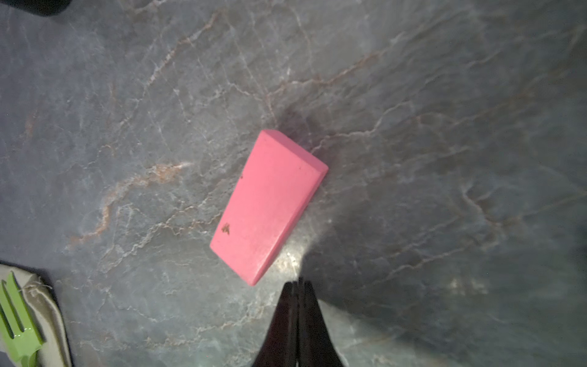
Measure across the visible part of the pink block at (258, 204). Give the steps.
Real size ≈ 2.8 cm
Opposite edges: (234, 190), (294, 225)
Apparent size = √((294 − 234)² + (225 − 190)²) = 69 px
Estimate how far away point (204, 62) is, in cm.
10.1
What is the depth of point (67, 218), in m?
0.176
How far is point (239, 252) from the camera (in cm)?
8.6
